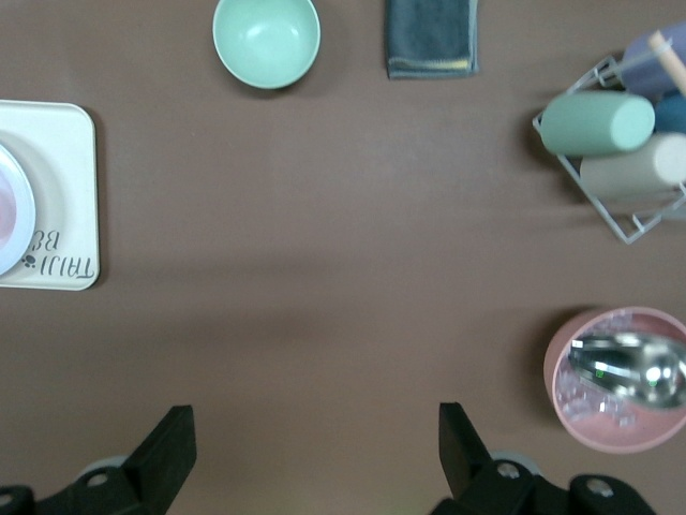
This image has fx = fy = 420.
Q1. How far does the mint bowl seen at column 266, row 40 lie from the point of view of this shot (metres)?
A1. Roughly 0.558 metres.

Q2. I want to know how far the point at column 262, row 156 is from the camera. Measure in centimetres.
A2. Roughly 59.0 centimetres.

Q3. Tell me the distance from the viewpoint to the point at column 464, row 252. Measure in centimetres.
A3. Roughly 60.7 centimetres.

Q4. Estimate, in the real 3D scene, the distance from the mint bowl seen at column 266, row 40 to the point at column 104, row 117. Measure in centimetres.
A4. Roughly 25.4 centimetres.

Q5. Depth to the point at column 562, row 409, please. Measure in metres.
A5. Roughly 0.581 metres.

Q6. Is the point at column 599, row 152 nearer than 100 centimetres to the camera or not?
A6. Yes.

